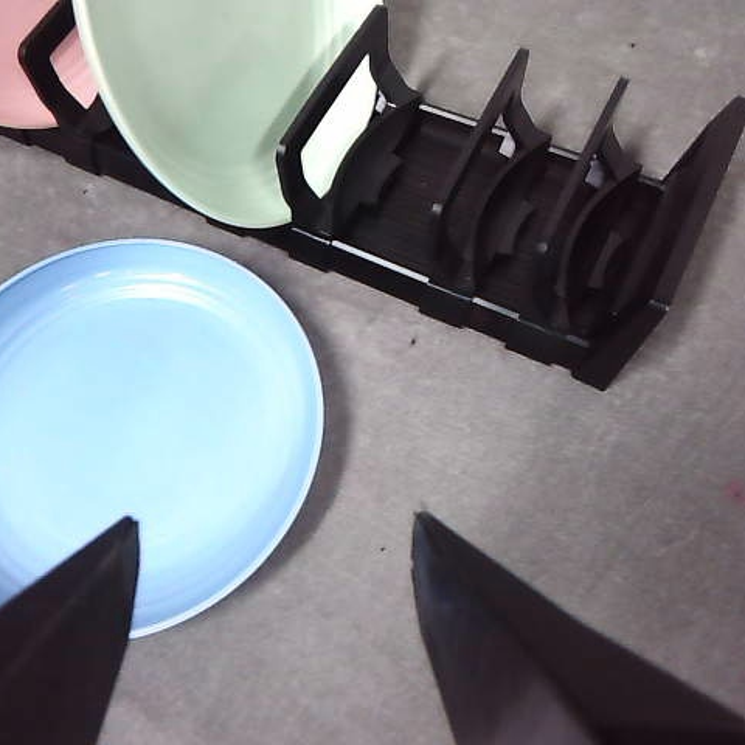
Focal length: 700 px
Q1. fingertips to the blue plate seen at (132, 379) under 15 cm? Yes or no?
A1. no

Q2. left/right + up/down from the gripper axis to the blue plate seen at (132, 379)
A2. 73 mm left, 64 mm down

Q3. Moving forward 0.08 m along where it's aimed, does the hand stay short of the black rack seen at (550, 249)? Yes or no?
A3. yes

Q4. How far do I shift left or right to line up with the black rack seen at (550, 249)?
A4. 119 mm right

